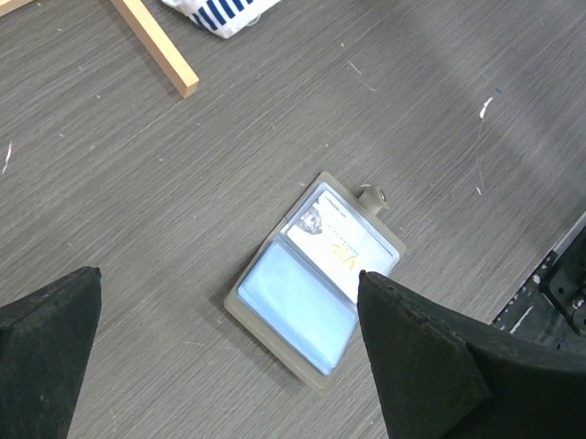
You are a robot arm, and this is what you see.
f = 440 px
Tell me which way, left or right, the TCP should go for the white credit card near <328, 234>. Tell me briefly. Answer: The answer is right.
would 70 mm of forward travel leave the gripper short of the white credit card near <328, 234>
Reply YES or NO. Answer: YES
